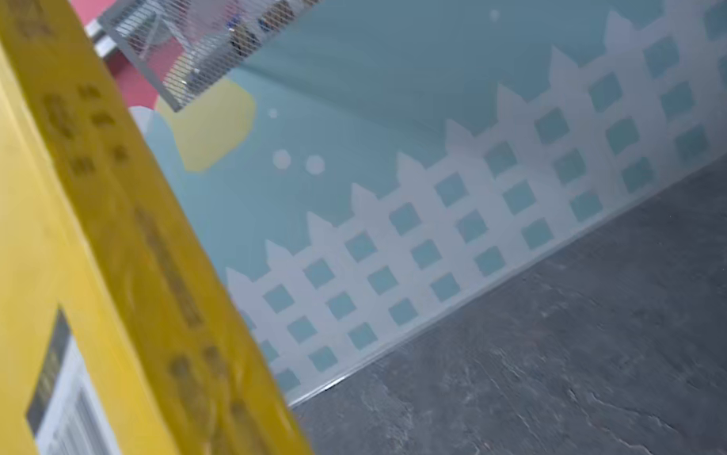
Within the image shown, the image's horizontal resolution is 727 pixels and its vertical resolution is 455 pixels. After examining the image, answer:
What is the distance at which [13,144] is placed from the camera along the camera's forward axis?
3.22 inches

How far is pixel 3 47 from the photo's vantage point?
8.2 cm

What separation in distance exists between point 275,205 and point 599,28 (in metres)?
0.37

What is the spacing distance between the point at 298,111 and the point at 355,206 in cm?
11.6

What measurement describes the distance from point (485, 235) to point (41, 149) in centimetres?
58.2

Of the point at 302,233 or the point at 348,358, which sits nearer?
the point at 302,233

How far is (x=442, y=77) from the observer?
57.0 centimetres

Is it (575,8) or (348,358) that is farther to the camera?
(348,358)

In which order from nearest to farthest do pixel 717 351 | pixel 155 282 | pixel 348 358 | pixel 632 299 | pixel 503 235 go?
pixel 155 282 < pixel 717 351 < pixel 632 299 < pixel 503 235 < pixel 348 358

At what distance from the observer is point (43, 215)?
78 mm

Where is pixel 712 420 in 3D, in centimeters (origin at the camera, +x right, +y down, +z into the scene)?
(20.9, 11.0, 33.0)

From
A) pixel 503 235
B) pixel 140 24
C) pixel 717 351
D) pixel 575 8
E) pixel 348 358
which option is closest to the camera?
pixel 717 351

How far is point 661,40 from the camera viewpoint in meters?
0.57

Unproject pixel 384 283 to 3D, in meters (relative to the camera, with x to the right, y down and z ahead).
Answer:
(0.023, 0.064, 0.641)

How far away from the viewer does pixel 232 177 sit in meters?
0.59

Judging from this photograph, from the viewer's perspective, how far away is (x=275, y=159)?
585mm

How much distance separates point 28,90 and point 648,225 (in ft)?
1.73

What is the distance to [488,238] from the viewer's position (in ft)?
2.07

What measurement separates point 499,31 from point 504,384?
0.32 m

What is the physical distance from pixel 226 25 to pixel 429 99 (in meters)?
0.24

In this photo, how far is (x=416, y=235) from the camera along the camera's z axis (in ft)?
2.05

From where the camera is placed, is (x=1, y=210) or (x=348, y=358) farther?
(x=348, y=358)

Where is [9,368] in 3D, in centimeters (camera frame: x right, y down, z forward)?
(-6.5, 2.4, 9.1)
